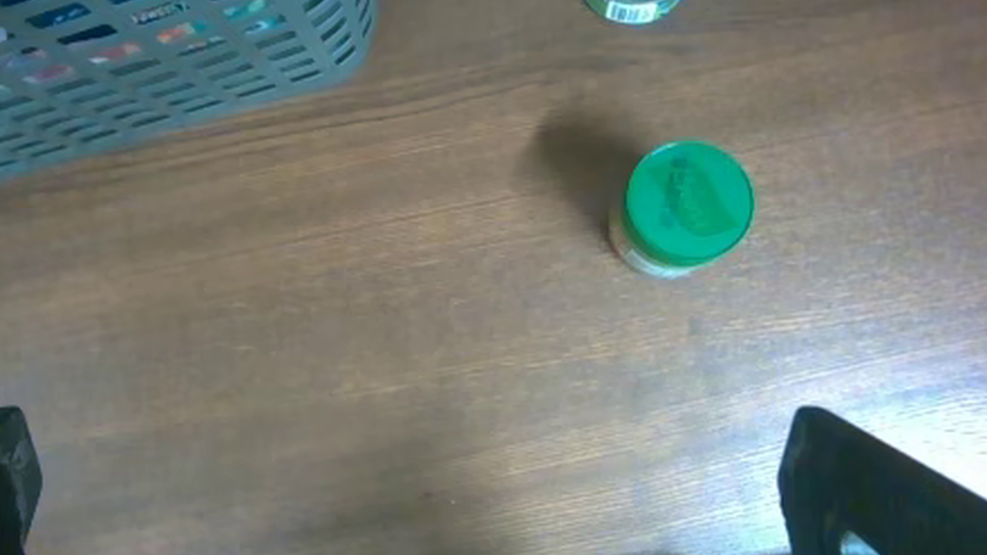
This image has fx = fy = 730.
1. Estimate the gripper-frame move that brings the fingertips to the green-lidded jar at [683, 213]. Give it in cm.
Right 14.2 cm; down 10.4 cm; forward 27.0 cm
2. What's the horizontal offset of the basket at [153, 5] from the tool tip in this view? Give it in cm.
Left 11.4 cm
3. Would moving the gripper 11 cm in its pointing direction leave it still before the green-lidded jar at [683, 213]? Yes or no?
Yes
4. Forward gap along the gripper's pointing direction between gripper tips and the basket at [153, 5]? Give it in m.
Around 0.245 m
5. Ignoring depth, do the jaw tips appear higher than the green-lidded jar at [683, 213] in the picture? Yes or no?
No
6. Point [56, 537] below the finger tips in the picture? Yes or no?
Yes
